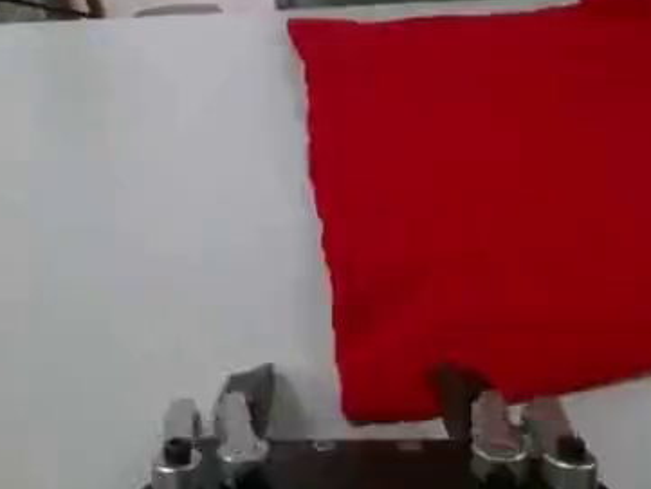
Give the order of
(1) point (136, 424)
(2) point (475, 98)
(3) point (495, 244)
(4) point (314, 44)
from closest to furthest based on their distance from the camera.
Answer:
(1) point (136, 424) < (3) point (495, 244) < (2) point (475, 98) < (4) point (314, 44)

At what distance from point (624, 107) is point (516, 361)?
10.44 inches

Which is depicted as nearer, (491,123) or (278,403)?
(278,403)

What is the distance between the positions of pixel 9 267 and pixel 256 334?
0.14m

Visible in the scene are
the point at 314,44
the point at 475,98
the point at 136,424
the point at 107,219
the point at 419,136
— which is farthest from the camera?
the point at 314,44

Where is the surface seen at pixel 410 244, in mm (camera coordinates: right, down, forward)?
(40, 0, 286)

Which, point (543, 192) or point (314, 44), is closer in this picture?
point (543, 192)

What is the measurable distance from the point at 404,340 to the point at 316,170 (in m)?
0.14

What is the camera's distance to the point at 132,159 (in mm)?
376

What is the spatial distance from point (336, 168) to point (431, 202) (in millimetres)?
65

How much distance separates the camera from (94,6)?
4.744ft

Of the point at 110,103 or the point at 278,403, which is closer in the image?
the point at 278,403

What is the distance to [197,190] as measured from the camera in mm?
345

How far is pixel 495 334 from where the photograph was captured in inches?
9.35

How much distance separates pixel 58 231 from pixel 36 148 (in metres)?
0.11

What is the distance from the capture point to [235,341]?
249mm

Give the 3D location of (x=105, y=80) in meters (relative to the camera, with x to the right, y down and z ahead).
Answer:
(-0.180, -0.134, 0.483)

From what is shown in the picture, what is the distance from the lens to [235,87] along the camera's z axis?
464mm

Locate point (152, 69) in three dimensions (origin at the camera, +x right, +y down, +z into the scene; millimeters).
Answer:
(-146, -148, 499)

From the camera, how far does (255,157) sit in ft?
1.23

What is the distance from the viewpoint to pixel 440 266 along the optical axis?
0.27 m

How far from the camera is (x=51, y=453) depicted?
0.21m

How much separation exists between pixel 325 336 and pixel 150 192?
0.16 meters
